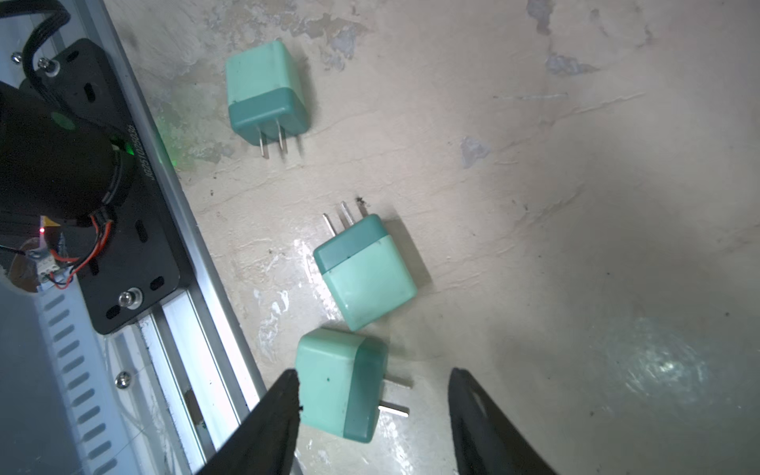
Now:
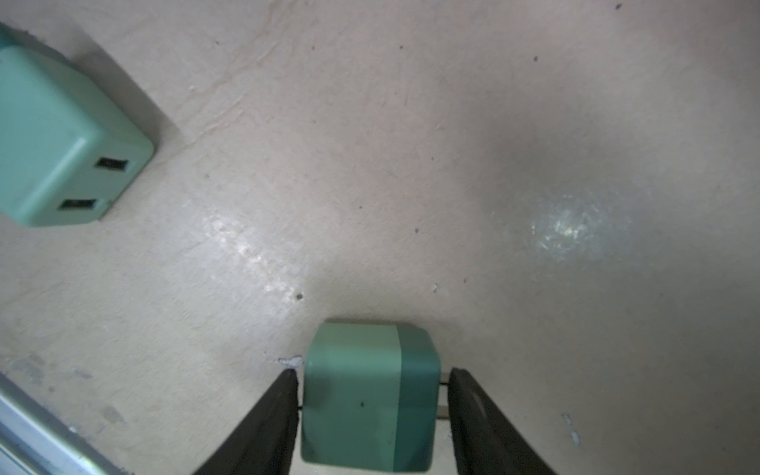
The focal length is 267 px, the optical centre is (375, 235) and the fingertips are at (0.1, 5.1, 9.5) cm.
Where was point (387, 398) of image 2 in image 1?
out of view
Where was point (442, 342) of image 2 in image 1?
out of view
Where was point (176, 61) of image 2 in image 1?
[443, 238]
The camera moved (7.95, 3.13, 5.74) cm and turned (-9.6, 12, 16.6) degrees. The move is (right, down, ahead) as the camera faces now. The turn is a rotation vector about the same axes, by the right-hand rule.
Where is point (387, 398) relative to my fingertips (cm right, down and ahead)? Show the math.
Same point in image 1: out of view, so can't triangulate
Depth by eye ≈ 8.6 cm
Right of the camera ≈ 0.4 cm
Down from the camera ≈ 4.9 cm
Offset = (right, down, depth) - fingertips = (0.4, 4.9, 8.6) - (0.1, 5.1, 9.5) = (0.3, -0.2, -0.9) cm
If I closed now, would that point be between the fingertips? yes
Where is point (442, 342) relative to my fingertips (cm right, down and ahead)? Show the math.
Same point in image 1: out of view, so can't triangulate
Depth by eye ≈ 11.6 cm
Right of the camera ≈ 2.9 cm
Down from the camera ≈ 4.4 cm
Offset = (right, down, depth) - fingertips = (2.9, 4.4, 11.6) - (0.1, 5.1, 9.5) = (2.8, -0.7, 2.1) cm
If I closed now, would that point be between the fingertips? no
